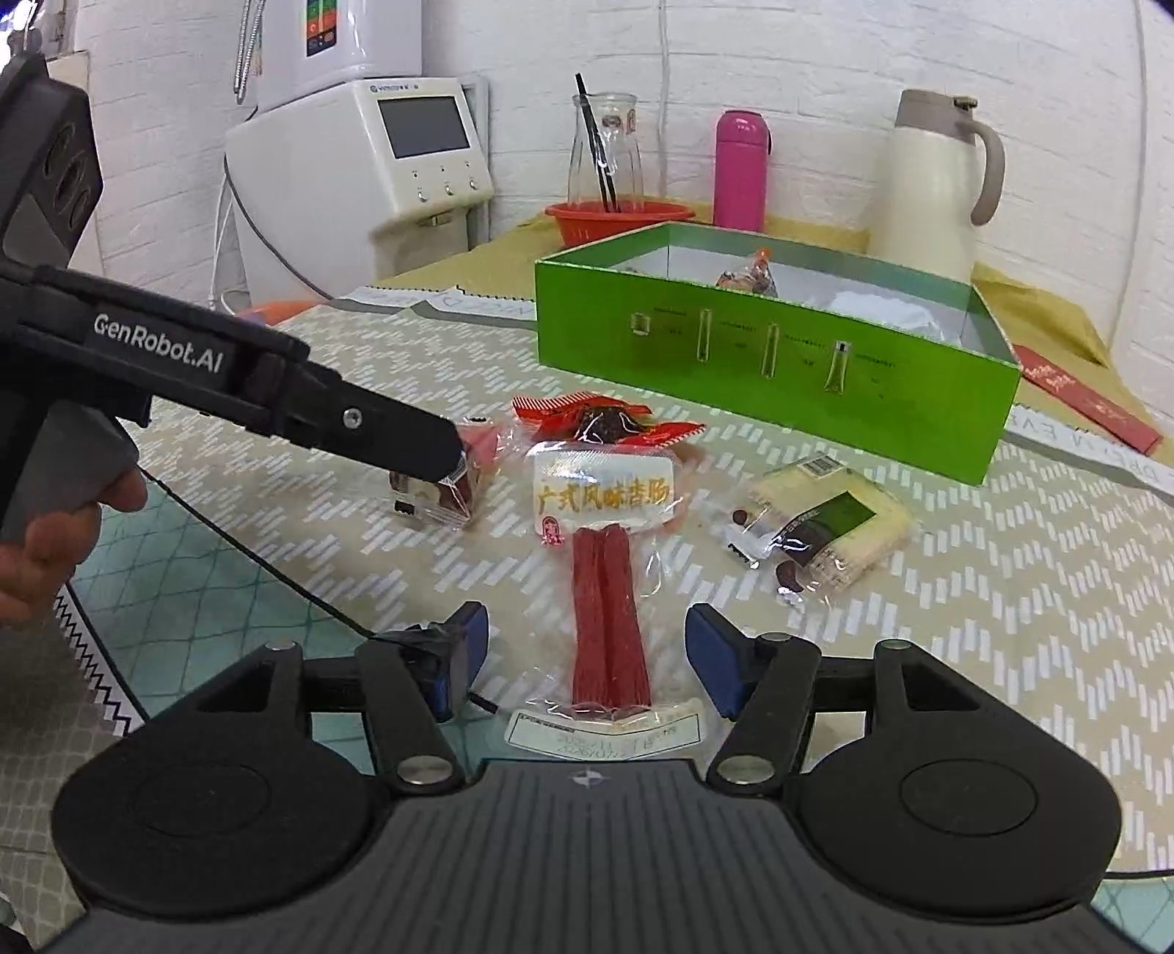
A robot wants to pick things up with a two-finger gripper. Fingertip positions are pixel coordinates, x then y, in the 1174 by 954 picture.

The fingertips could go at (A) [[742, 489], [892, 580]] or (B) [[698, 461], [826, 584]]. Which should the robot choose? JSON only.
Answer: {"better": "A", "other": "finger_hits_object"}

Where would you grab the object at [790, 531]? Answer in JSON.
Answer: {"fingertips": [[748, 480], [894, 583]]}

